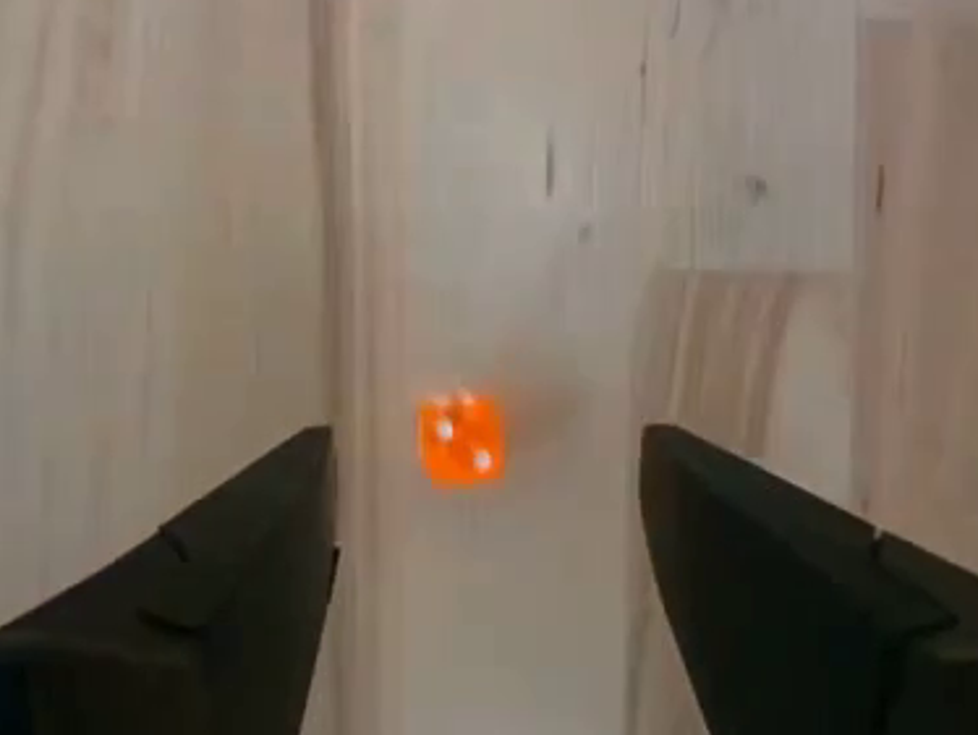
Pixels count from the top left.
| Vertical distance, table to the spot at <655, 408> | 0.0 cm. |
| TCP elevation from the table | 4.7 cm. |
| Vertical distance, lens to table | 15.6 cm. |
